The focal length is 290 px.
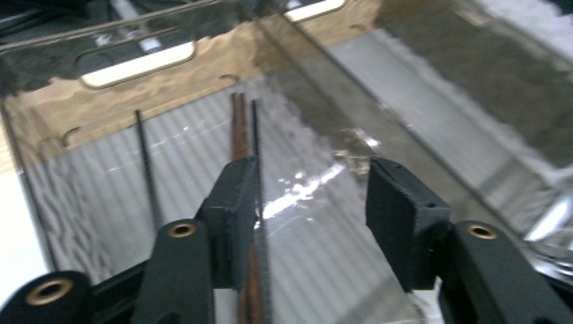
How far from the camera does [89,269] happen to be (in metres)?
0.143

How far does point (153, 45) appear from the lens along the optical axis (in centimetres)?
21.4

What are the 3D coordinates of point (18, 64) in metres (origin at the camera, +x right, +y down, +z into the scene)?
(-0.160, -0.059, 0.174)

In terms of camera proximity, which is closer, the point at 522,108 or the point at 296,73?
the point at 296,73

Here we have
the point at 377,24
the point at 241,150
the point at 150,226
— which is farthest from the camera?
the point at 377,24

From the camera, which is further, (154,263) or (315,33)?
(315,33)

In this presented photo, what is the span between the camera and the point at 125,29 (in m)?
0.195

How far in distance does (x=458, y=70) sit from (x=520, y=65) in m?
0.055

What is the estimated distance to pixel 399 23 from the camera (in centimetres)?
32.4

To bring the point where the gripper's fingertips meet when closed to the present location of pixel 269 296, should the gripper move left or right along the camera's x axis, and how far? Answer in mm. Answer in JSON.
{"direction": "left", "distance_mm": 20}

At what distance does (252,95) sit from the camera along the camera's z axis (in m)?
0.266

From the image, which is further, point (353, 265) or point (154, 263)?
point (353, 265)

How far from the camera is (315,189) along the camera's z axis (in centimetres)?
22.7

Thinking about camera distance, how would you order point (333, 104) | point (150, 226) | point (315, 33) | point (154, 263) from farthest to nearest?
point (315, 33)
point (150, 226)
point (333, 104)
point (154, 263)

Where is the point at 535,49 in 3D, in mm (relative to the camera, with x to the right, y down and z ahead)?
(203, -92, 237)

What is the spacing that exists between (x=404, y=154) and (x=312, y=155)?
0.074 meters

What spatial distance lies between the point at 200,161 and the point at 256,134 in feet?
0.165

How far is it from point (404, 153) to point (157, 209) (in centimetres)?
16.8

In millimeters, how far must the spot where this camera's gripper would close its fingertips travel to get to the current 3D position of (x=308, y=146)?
118

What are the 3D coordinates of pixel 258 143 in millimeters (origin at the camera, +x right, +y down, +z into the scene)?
(-23, -15, 241)

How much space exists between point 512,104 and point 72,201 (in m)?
0.358

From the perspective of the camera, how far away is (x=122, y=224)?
0.640 feet

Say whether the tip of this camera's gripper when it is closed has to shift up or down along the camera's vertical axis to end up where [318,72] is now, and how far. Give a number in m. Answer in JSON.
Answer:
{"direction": "up", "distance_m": 0.072}

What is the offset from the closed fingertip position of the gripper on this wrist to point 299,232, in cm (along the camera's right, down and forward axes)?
(-0.1, 4.3, 9.5)

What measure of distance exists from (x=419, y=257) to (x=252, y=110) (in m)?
0.207

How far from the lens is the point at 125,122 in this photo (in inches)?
9.25

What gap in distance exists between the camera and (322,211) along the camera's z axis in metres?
0.219
